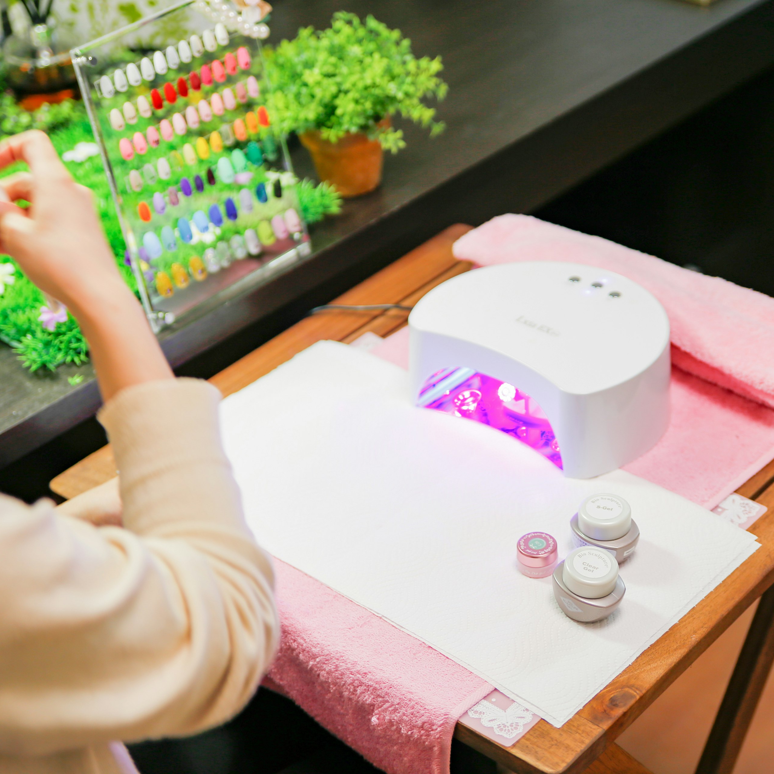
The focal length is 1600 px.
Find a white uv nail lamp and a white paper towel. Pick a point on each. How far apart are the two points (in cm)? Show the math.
White uv nail lamp: pixel (548, 361), depth ≈ 112.1 cm
White paper towel: pixel (454, 527), depth ≈ 110.1 cm
Difference across the image ≈ 13.2 cm
Depth difference = 112.1 - 110.1 = 2.0 cm
Straight-line distance = sqrt(difference across the image^2 + depth difference^2) = sqrt(13.2^2 + 2.0^2) = 13.4 cm
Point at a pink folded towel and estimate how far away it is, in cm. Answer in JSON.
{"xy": [707, 319], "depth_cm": 120.7}
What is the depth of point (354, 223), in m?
1.40
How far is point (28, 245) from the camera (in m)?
0.86
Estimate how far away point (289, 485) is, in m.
1.14
